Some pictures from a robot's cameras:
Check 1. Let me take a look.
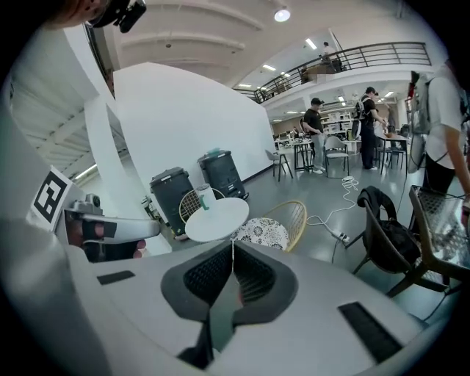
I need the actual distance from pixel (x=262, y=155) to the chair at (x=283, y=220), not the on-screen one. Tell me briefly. Roughly 8.6 ft in a straight line.
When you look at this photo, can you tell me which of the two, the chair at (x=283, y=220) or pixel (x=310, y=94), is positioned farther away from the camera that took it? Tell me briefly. I think pixel (x=310, y=94).
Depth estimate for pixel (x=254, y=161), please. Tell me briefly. 11.1 ft from the camera.
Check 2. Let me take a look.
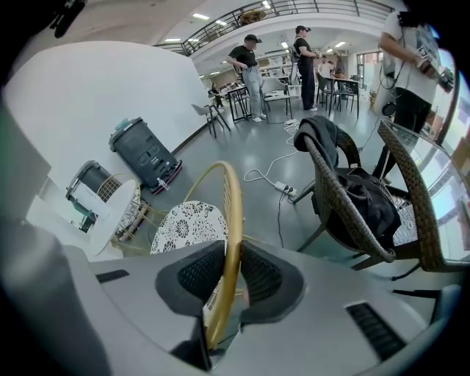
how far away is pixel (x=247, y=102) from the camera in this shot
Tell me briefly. About 9.2 ft.
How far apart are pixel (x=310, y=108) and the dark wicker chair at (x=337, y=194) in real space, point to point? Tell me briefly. Somewhere around 9.6 ft.
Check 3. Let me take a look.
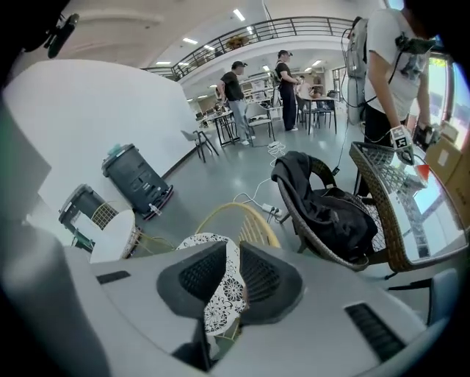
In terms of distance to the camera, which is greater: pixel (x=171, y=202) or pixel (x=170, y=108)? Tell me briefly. I think pixel (x=170, y=108).
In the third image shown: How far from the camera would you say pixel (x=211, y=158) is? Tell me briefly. Its depth is about 8.0 ft.
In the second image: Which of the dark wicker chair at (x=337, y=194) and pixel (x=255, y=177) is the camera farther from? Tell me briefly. Pixel (x=255, y=177) is the more distant one.
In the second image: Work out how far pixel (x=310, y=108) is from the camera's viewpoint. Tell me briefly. I'd estimate 6.3 ft.
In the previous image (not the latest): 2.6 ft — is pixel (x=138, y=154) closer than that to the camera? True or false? false
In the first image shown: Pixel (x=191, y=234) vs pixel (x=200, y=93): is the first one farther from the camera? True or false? false
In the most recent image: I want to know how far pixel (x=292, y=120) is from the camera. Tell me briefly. Around 7.4 ft.
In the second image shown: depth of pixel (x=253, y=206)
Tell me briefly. Looks like 3.1 ft.
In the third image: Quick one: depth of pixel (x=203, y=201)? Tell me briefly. Depth: 4.8 ft.
